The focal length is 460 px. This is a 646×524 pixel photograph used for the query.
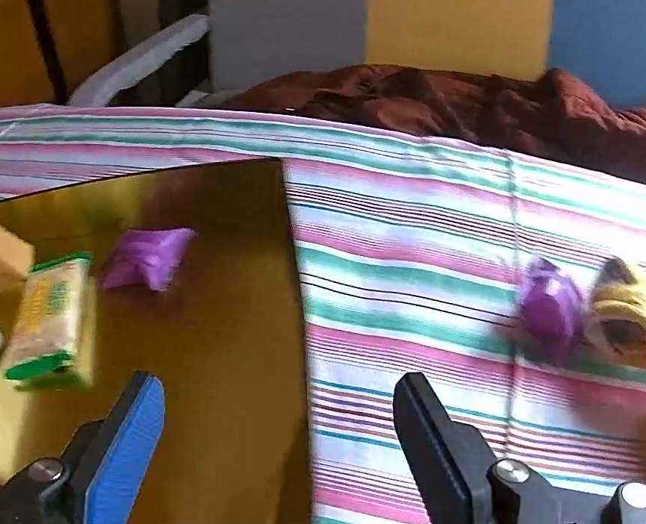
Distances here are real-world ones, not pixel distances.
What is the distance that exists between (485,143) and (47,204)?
2.068 ft

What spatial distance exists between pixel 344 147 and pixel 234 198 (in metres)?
0.147

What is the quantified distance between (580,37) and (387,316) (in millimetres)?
815

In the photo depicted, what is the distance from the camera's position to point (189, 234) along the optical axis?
0.324m

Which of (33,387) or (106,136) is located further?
(106,136)

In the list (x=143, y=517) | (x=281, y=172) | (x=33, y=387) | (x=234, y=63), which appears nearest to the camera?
(x=143, y=517)

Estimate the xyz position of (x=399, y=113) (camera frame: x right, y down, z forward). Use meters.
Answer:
(0.116, -0.216, 0.645)

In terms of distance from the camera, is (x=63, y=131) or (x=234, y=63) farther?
(x=234, y=63)

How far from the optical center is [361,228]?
358 mm

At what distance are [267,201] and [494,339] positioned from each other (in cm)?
19.6

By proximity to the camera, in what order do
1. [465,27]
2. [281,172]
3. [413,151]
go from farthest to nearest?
1. [465,27]
2. [413,151]
3. [281,172]

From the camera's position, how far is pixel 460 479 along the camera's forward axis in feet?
0.247

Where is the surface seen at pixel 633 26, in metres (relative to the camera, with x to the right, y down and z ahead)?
(0.651, -0.470, 0.689)

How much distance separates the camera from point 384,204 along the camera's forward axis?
1.248ft

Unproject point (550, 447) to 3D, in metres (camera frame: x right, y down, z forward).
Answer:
(0.132, 0.105, 0.224)

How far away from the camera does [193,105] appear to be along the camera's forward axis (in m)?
1.014

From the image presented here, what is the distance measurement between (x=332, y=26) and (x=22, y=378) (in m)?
0.888

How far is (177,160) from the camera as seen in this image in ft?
1.451

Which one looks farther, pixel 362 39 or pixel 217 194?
pixel 362 39

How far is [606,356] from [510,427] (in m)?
0.097

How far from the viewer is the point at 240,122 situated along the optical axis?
1.616ft

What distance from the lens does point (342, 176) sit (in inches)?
16.14

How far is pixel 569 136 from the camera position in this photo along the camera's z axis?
595mm
